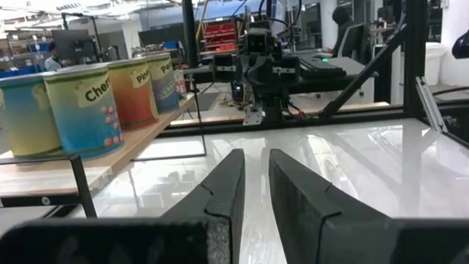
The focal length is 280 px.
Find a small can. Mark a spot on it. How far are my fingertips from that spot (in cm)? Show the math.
Where the fingertips would meet: at (257, 161), depth ~ 11.0 cm
Small can: at (79, 88), depth ~ 28.5 cm
Forward = object depth - fingertip depth = 28.5 - 11.0 = 17.5 cm
Right of the fingertips ~ -16.7 cm
Down from the fingertips ~ -4.4 cm
Straight-line distance = sqrt(forward**2 + right**2 + down**2) = sqrt(17.5**2 + (-16.7)**2 + (-4.4)**2) = 24.6 cm
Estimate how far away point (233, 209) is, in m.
0.063
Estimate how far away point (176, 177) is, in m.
0.564
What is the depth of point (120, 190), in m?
0.538
